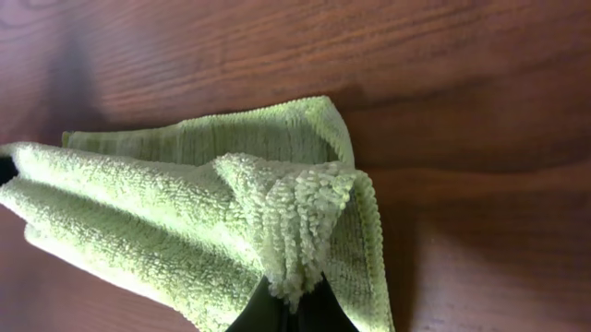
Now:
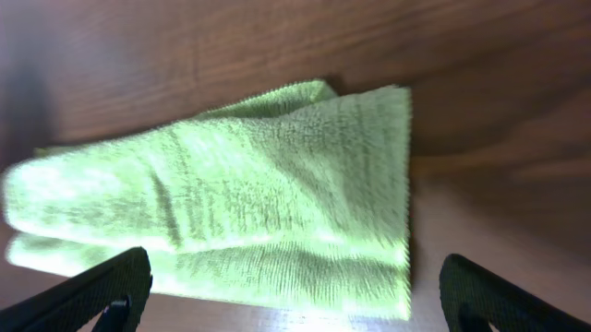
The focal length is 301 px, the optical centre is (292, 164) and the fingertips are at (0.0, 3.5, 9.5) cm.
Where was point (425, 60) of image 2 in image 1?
[484, 61]
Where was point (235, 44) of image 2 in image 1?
[266, 36]
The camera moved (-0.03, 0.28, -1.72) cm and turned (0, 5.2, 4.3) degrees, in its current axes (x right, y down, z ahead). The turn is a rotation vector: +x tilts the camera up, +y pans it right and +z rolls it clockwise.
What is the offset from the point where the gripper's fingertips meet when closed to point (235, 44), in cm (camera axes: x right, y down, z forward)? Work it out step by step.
Match in image 1: (266, 36)
Lens distortion: small
With the camera's turn undone = (266, 36) rotated by (0, -5.2, -4.3) degrees = (228, 38)
Disparity in x = 228 − 235 = -7 px, too small to triangulate
Estimated depth ≈ 19.0 cm
Right of the camera = (x − centre x) × depth ÷ focal length = (235 − 292) × 19.0 ÷ 301 = -3.6 cm
Down from the camera = (y − centre y) × depth ÷ focal length = (44 − 164) × 19.0 ÷ 301 = -7.6 cm
From the fingertips = (right, down, depth) − fingertips = (-3.6, -7.6, 19.0) − (0.0, 3.5, 9.5) = (-3.6, -11.1, 9.5) cm
Between the fingers? no
